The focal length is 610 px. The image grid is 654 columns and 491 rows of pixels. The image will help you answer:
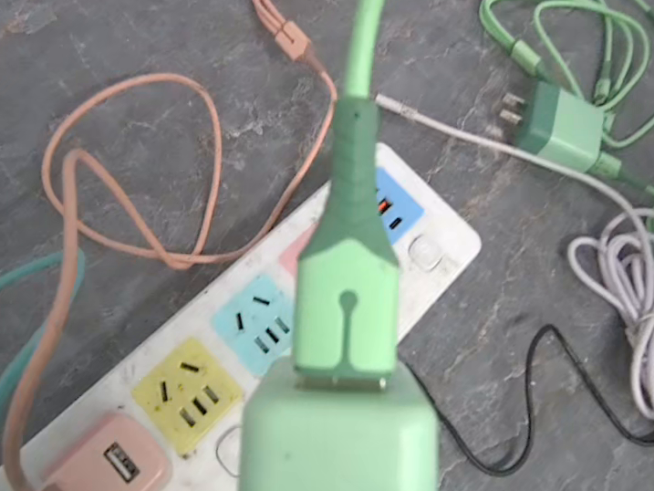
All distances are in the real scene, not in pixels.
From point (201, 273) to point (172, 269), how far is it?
0.56 inches

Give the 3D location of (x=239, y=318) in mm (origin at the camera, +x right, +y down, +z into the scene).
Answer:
(-39, 30, 276)

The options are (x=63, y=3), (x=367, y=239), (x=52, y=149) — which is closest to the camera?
(x=367, y=239)

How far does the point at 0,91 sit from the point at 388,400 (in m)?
0.324

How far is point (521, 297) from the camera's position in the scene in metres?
0.343

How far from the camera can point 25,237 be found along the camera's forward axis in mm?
302

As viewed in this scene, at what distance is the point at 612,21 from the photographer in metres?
0.443

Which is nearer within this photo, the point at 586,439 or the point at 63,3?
the point at 586,439

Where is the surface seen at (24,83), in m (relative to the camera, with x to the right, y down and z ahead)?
(-0.166, -0.084, 0.333)

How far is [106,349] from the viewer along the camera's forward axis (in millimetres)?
290

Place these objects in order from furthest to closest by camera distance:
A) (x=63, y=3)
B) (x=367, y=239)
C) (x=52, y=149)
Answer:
1. (x=63, y=3)
2. (x=52, y=149)
3. (x=367, y=239)

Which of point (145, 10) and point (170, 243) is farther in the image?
point (145, 10)

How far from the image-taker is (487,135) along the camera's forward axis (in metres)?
0.382

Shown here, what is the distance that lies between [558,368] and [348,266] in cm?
28.0

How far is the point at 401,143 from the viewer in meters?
0.367

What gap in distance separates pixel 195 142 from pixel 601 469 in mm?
267

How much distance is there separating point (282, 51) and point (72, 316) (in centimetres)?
19.0

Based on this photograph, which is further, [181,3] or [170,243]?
[181,3]

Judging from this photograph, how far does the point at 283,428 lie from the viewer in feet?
0.258

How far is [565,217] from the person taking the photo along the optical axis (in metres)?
0.369

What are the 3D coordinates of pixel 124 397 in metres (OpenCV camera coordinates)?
(-0.083, 0.058, 0.255)

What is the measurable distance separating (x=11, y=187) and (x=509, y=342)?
0.269 m

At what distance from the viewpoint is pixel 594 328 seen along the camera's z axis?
34.5cm
